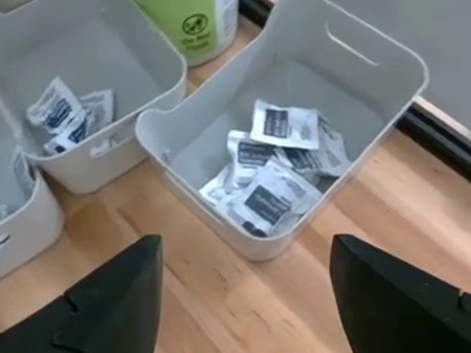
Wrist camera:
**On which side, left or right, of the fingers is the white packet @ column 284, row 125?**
right

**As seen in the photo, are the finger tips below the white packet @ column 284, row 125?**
yes

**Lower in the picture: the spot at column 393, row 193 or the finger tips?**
the finger tips

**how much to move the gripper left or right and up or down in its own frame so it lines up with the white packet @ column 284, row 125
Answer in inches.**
2.1 inches right, 1.7 inches down

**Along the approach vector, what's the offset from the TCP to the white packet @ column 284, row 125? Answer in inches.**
about 11.2 inches

